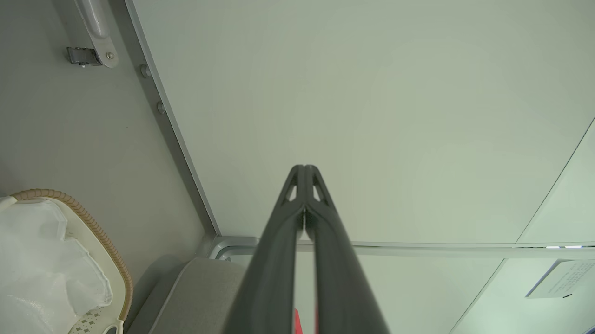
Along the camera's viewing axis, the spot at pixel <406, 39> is 461 mm out.
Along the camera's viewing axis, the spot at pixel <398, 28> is 451 mm out.
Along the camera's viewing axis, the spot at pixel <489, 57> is 459 mm out.
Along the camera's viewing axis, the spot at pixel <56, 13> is 348 mm out.
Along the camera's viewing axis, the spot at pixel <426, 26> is 444 mm out.
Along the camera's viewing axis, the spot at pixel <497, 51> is 451 mm out.
